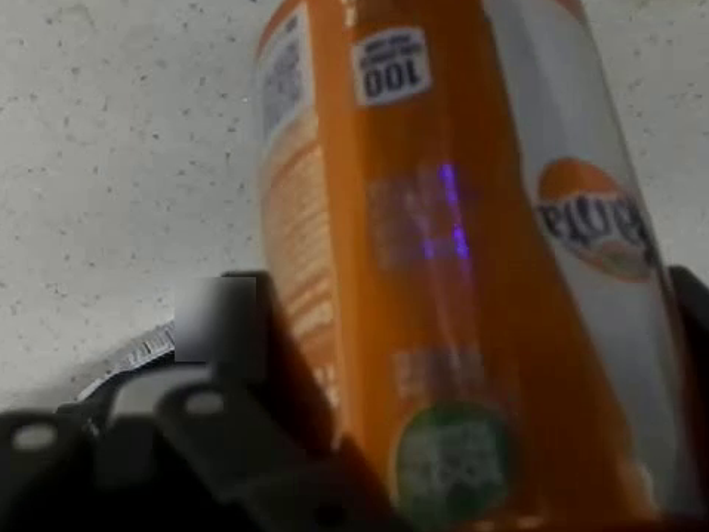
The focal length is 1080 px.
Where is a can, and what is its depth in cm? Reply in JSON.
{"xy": [474, 303], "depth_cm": 12.9}
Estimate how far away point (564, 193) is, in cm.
13.9
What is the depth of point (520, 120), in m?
0.14
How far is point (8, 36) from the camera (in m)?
0.38
